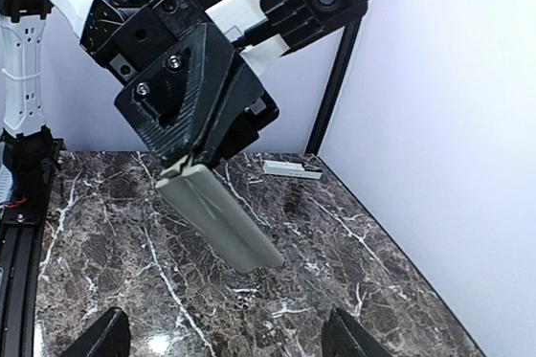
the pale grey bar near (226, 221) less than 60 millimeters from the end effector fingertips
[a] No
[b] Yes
[b] Yes
